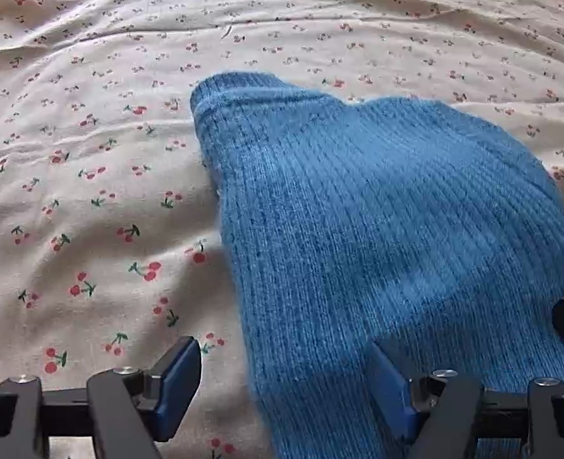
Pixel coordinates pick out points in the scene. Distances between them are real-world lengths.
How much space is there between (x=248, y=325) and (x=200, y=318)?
0.166 ft

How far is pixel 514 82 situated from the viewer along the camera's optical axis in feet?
1.32

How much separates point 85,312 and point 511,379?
0.663 feet

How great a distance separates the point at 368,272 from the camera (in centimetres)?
18.4

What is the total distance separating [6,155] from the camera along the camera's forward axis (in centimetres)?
29.8

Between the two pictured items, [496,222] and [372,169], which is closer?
[496,222]

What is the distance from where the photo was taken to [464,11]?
1.643 feet

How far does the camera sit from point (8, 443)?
0.06 metres

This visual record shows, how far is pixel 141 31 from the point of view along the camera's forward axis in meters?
0.45

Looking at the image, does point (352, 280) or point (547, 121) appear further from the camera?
point (547, 121)

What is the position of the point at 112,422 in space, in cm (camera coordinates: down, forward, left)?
(3.5, 7.8, 3.1)

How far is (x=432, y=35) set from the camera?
18.33 inches

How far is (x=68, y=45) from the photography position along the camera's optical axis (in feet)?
1.43

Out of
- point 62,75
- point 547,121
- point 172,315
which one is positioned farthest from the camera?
point 62,75

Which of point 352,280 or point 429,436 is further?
point 352,280

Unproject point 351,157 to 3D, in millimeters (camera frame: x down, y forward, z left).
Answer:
(-37, 240, -36)

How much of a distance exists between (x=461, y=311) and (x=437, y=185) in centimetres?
6.8

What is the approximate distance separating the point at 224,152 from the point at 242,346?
0.327 feet

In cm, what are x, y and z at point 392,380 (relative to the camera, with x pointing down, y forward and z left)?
(3.7, 11.1, -2.7)

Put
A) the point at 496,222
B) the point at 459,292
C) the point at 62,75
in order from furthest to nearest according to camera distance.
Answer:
the point at 62,75 > the point at 496,222 > the point at 459,292

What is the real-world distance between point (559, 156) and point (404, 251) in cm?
21.5

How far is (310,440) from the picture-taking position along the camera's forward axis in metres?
0.16

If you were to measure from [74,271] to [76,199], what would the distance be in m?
0.05
